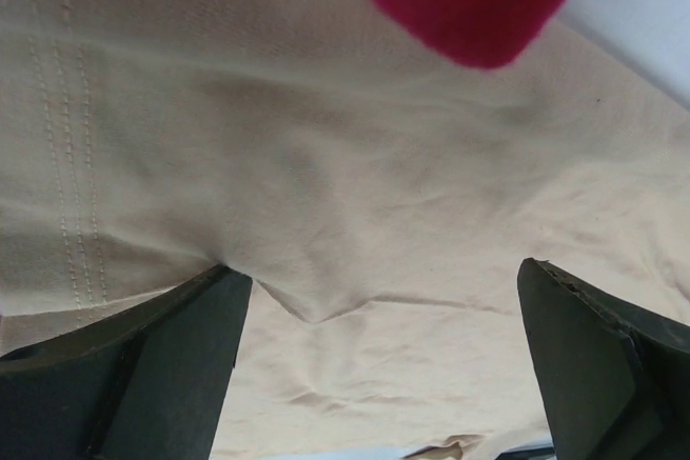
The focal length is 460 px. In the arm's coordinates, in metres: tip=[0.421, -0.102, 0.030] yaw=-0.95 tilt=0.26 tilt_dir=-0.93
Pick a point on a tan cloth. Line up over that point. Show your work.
Tan cloth: at (374, 218)
Where the gripper would land: (382, 239)
Offset right in the picture: about -0.003 m
Offset up in the picture: about 0.012 m
Picture right, in the arm's axes = (cos(yaw), sin(yaw)) = (cos(-0.95), sin(-0.95)) = (0.582, -0.813)
Picture up, in the arm's axes = (-sin(yaw), cos(yaw)) = (0.813, 0.582)
Move = offset right * picture right + offset up * picture up = -0.003 * (0.582, -0.813) + 0.012 * (0.813, 0.582) = (0.008, 0.009) m
New position = tip + move = (0.421, -0.102) + (0.008, 0.009) = (0.429, -0.093) m
Distance to move = sqrt(0.008^2 + 0.009^2) = 0.012 m
Lined up already (within 0.02 m)? 0.012 < 0.02, so yes
